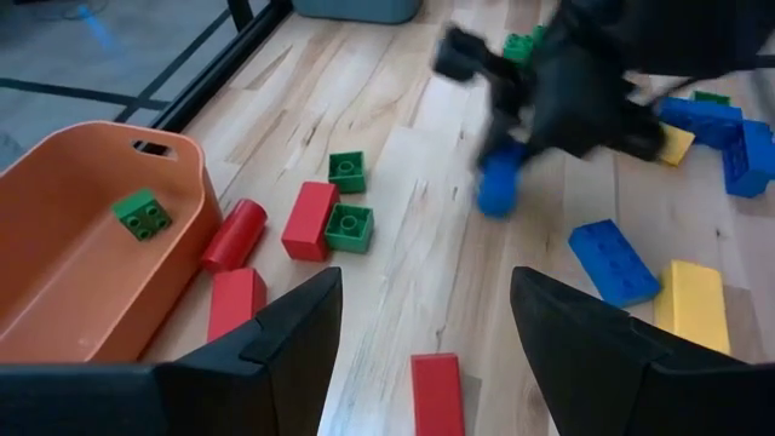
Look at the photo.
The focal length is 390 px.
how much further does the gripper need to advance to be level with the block 214 mm
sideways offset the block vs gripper right by 75 mm
